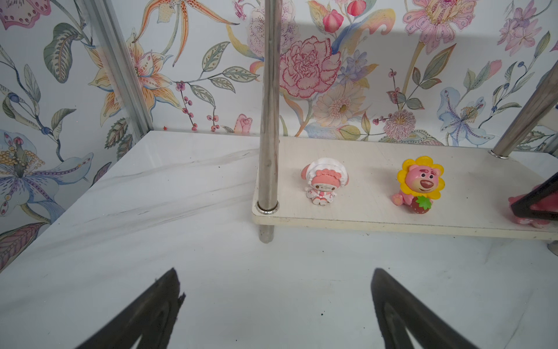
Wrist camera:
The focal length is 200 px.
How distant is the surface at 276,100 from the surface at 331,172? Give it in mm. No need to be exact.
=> 107
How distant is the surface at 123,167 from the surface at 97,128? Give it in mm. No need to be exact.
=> 115
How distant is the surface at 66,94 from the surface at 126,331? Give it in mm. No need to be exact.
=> 491
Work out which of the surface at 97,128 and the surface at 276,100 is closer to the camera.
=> surface at 276,100
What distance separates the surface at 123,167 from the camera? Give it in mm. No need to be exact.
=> 404
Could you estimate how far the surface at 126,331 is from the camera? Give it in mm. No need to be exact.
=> 63
